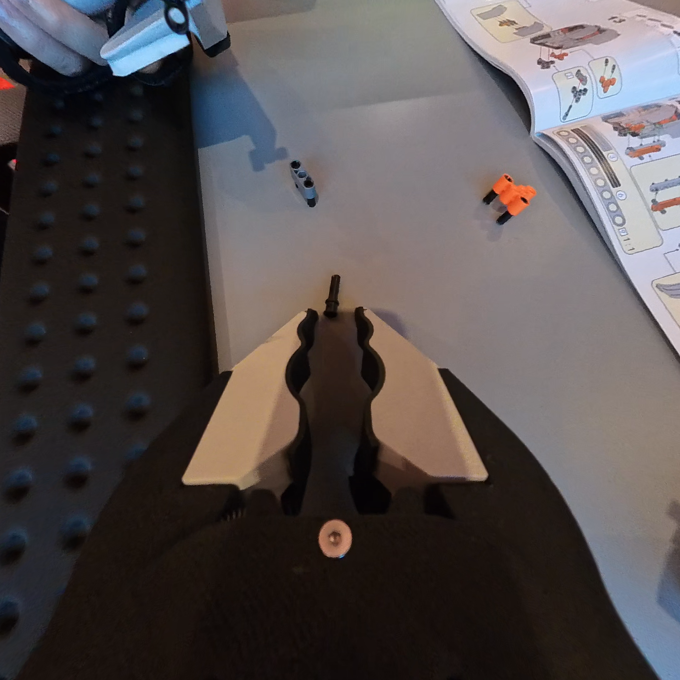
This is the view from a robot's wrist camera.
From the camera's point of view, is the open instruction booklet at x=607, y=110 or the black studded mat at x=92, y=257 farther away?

the open instruction booklet

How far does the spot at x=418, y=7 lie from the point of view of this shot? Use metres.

about 0.227 m

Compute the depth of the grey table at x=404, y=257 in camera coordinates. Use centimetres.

about 16.5 cm

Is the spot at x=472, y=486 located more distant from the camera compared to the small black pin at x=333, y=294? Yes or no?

no

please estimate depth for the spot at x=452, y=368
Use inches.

about 5.8 in

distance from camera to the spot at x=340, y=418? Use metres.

about 0.140 m

